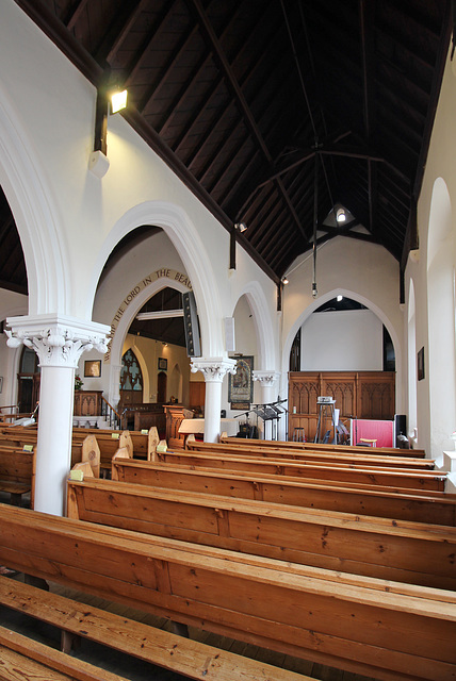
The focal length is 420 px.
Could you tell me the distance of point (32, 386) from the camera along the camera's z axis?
1178 centimetres

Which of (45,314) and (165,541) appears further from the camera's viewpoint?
(45,314)

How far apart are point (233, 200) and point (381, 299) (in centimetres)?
438

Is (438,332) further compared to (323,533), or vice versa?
(438,332)

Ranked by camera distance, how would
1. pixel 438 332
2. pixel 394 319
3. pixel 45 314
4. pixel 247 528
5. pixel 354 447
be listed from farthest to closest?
pixel 394 319 → pixel 354 447 → pixel 438 332 → pixel 45 314 → pixel 247 528

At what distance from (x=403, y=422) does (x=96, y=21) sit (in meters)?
7.59

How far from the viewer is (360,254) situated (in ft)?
32.1

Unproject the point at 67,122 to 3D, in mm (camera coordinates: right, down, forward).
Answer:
(-1401, -1904, 3629)

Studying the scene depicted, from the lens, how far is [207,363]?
22.3ft

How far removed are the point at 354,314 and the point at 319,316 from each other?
0.93m

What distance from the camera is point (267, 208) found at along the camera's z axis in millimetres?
7902

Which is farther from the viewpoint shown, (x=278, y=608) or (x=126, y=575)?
(x=126, y=575)

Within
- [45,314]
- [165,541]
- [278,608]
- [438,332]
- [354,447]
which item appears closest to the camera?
[278,608]

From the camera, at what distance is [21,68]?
3.21 m

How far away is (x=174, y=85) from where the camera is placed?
4.73 m

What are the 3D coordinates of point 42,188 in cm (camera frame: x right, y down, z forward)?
(-155, -126, 346)

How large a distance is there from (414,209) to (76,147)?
4.38m

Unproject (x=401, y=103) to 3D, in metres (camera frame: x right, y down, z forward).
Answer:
(1.96, -2.69, 4.71)

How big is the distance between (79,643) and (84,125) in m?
3.93

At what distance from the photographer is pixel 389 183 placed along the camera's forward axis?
6867 mm

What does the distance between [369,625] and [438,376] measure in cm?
345

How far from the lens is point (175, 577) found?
172cm

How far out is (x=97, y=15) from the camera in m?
3.73
